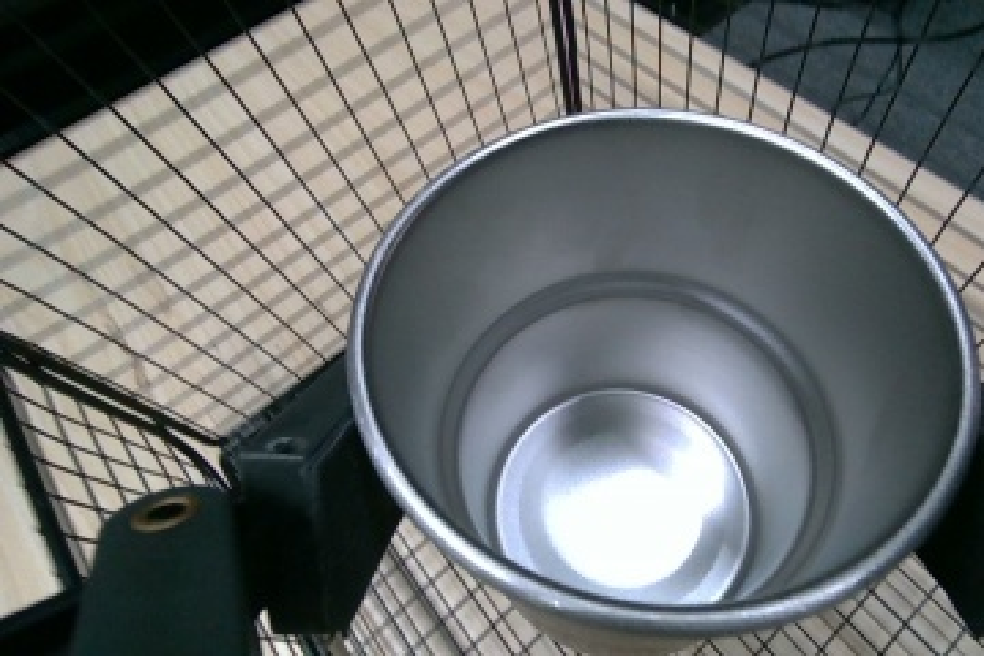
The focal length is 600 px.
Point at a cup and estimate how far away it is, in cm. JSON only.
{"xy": [657, 397], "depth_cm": 13.1}
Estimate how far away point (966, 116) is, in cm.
109.3
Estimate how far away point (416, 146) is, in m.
0.319
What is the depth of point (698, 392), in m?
0.124
